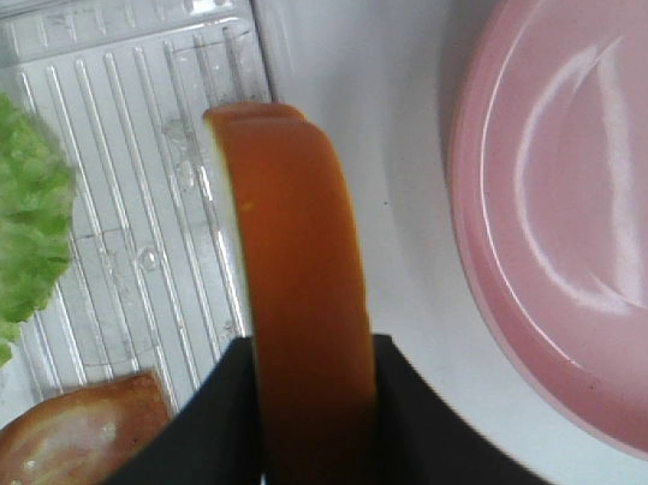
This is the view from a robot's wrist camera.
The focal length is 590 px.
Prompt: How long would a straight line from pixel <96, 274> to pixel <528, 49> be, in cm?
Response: Straight line: 17.6 cm.

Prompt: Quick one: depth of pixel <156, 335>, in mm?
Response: Roughly 234 mm.

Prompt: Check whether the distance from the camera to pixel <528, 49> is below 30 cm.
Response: Yes

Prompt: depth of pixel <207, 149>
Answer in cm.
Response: Maybe 21.8 cm.

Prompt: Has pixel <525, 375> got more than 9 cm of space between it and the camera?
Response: Yes

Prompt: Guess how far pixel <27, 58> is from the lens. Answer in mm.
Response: The camera is 211 mm from pixel <27, 58>.

